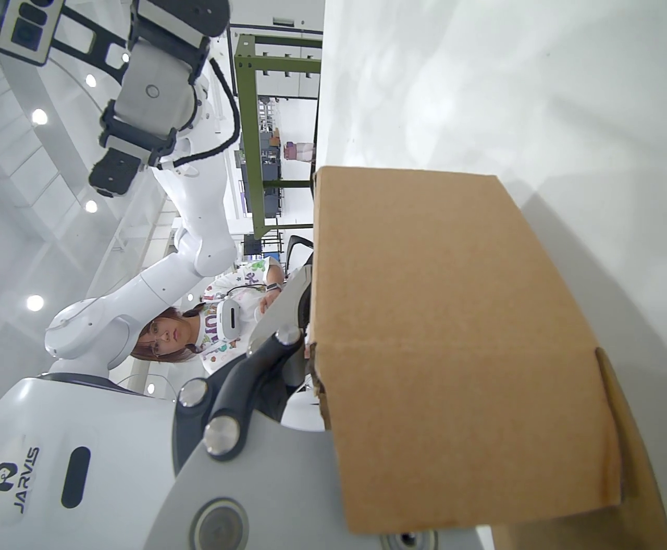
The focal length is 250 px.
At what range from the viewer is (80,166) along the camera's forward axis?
3960 millimetres

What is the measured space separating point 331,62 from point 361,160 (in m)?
0.194

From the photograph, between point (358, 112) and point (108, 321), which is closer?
point (358, 112)

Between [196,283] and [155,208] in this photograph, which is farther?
[155,208]

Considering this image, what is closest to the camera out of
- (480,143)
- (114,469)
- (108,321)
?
(480,143)

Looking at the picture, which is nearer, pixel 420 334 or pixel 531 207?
pixel 420 334

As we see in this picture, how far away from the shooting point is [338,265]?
0.075 metres

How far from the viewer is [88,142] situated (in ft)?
13.300

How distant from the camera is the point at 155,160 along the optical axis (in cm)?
17.9

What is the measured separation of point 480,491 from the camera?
48mm

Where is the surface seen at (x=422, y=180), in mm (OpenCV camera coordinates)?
(41, -35, 104)

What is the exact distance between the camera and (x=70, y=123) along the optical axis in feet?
12.203

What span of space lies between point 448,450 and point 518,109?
0.471 feet

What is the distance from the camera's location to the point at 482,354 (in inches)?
2.39

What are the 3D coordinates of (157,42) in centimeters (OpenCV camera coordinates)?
(-10.9, -14.3, 14.8)

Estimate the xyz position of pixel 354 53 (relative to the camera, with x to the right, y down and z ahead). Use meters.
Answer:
(0.035, -0.249, 0.283)

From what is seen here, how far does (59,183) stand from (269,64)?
5420 mm

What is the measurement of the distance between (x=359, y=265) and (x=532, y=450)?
0.062 metres

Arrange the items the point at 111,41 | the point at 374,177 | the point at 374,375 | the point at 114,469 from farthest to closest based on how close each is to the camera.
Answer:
the point at 114,469, the point at 111,41, the point at 374,177, the point at 374,375

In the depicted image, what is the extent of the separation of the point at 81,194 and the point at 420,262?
19.892ft

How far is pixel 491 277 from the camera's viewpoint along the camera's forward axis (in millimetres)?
75

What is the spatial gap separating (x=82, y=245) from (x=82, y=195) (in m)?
0.882

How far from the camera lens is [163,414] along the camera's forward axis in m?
0.382
